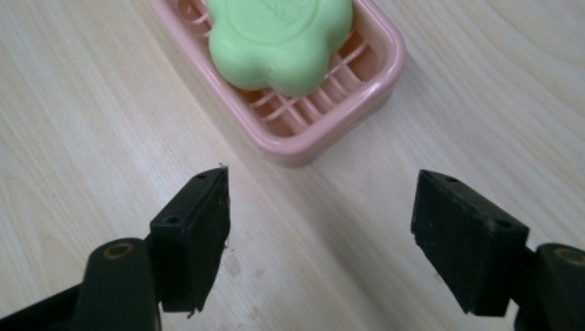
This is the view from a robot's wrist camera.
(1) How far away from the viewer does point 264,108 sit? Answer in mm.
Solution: 154
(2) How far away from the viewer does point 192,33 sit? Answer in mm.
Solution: 149
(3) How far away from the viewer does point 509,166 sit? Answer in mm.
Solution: 158
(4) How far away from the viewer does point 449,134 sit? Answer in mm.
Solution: 162
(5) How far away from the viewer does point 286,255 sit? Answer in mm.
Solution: 161
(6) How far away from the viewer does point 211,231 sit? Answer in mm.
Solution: 81
